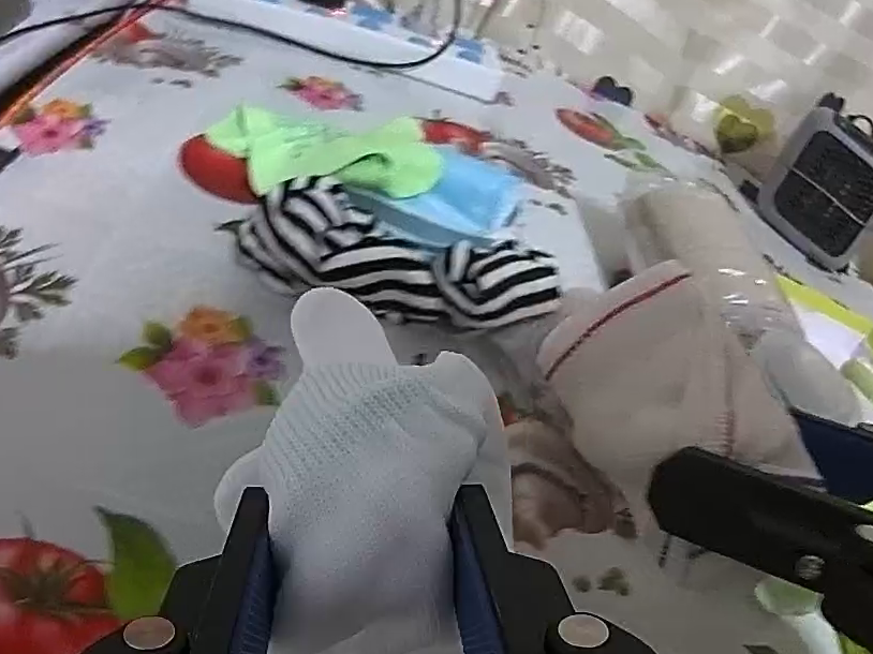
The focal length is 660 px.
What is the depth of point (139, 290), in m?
0.251
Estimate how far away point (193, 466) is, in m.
0.205
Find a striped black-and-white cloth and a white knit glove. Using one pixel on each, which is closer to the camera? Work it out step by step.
Striped black-and-white cloth: pixel (308, 234), depth ≈ 25.4 cm
White knit glove: pixel (361, 461), depth ≈ 10.6 cm
Depths: 10.6 < 25.4
Closer: white knit glove
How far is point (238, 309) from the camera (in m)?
0.259
